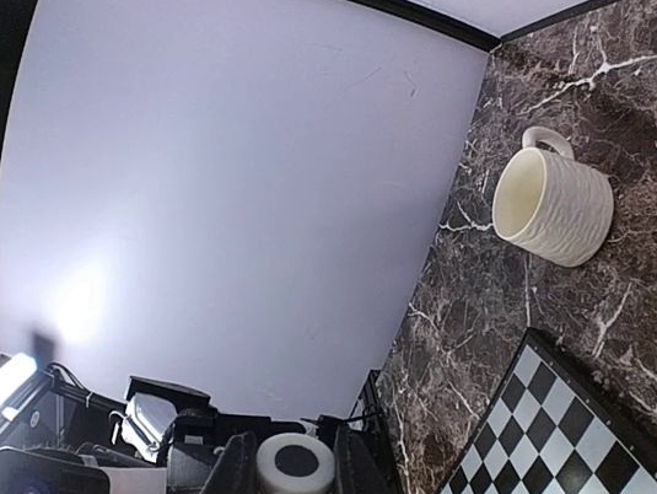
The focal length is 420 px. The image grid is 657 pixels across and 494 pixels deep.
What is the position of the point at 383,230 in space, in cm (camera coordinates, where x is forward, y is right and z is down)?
(81.7, 10.8, -3.2)

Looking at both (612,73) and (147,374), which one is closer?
(612,73)

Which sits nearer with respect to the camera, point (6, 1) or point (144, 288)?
point (144, 288)

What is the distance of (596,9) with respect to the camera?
1.256 feet

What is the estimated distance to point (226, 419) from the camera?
186mm

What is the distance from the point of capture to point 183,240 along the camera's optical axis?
0.79 metres

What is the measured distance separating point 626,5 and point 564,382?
394 millimetres

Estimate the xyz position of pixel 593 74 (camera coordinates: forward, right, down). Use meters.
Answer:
(0.384, 0.303, -0.190)

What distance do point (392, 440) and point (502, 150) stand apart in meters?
0.50

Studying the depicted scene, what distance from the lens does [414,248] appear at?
32.69 inches

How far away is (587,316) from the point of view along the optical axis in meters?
0.33

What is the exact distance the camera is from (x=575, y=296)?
1.174 ft

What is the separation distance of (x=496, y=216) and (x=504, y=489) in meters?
0.27

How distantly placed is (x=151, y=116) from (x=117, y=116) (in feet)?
0.24

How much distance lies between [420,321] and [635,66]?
0.53m

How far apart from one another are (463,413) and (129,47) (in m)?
0.83

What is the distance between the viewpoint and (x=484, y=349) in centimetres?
49.4

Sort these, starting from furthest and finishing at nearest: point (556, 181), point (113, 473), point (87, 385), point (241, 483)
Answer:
point (87, 385) > point (556, 181) > point (113, 473) > point (241, 483)

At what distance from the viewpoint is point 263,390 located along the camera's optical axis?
89.4cm

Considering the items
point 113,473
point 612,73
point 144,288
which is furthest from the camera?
point 144,288

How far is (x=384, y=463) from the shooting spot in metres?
0.65

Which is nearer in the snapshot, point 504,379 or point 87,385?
point 504,379

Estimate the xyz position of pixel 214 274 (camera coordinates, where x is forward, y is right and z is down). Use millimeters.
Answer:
(817, -227, 56)
